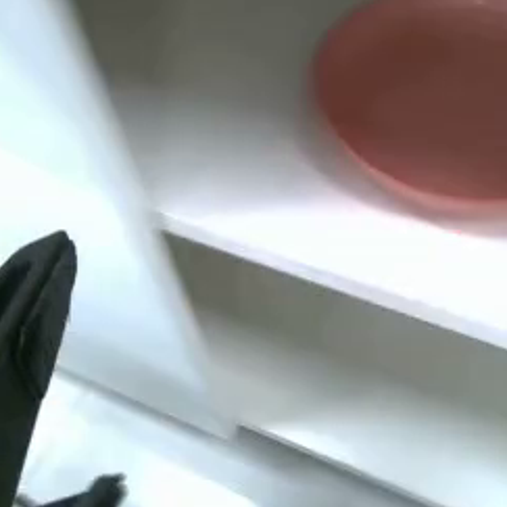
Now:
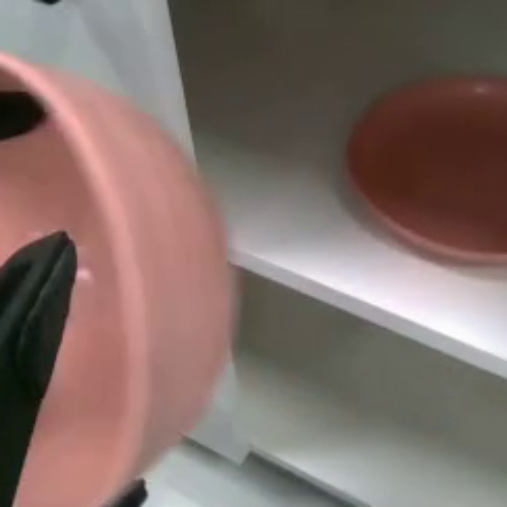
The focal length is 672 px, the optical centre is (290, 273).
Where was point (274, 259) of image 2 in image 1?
[226, 228]
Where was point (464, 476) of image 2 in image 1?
[473, 437]
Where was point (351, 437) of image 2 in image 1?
[348, 401]
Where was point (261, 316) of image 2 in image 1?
[243, 274]
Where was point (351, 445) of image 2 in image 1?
[349, 410]
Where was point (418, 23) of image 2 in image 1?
out of view
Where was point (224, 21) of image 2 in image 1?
out of view
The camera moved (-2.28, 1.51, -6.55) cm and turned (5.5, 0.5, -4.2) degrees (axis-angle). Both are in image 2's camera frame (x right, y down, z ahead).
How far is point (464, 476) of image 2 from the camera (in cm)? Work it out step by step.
In image 1: (473, 437)
Lens distortion: small
With the camera's turn undone = (473, 437) rotated by (-5.5, -0.5, 4.2) degrees = (457, 520)
Parallax in y = 520 - 476 = 44 px
Pixels from centre = 520 - 273 = 247 px
Depth = (focal length * move down - pixels from centre * move ahead) / parallax = (672 * 1.51 - 247 * (-6.55)) / 44 = (1014.72 - (-1617.85)) / 44 = 2632.57 / 44 = 59.8 cm
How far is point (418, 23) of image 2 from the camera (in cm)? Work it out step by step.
In image 1: out of view, so can't triangulate
Estimated depth ≈ 52.1 cm
